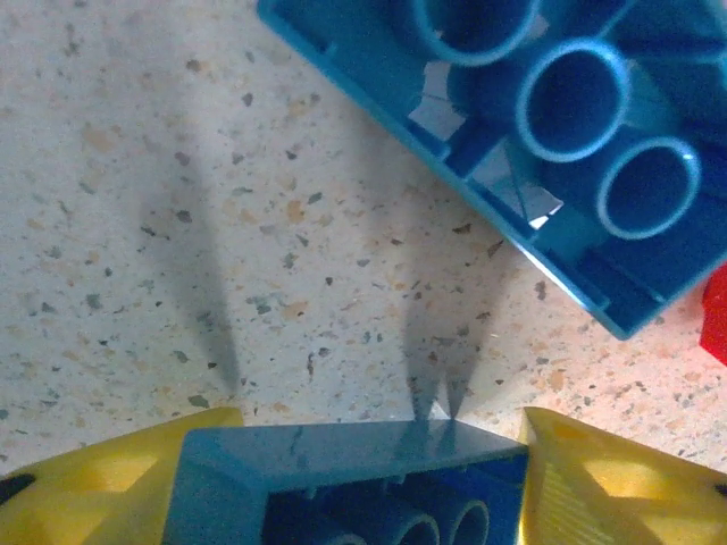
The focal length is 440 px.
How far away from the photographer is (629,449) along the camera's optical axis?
7.2cm

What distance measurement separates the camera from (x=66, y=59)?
62mm

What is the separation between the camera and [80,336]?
0.082 meters

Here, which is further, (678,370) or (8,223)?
(678,370)

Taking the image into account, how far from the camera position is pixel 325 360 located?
0.090 meters

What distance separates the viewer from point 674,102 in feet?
0.205

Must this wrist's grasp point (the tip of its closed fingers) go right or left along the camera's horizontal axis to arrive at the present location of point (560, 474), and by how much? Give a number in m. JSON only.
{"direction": "right", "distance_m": 0.029}

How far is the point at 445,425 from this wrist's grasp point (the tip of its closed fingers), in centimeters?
1.6

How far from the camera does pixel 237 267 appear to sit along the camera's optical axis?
7.8 cm

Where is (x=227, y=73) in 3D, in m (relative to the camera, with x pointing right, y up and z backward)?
(-0.020, 0.029, -0.064)

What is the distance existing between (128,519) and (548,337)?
0.079 meters

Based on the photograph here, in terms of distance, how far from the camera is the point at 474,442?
0.082 m

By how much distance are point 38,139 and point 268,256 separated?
0.127 ft

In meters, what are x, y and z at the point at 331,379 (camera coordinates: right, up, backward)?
(-0.007, -0.022, -0.092)

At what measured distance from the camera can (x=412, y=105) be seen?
0.216ft

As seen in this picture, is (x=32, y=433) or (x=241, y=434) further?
(x=32, y=433)

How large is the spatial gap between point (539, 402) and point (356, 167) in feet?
0.225

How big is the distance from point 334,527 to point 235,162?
0.056m

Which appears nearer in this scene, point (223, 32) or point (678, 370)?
point (223, 32)

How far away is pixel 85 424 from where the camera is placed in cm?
9.2

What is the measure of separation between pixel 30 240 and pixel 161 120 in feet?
0.102

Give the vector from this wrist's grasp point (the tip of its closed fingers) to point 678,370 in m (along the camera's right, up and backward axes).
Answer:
(0.071, 0.012, -0.007)

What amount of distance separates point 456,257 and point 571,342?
0.113 feet

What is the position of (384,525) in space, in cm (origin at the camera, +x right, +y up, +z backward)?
(0.3, -3.8, -6.6)
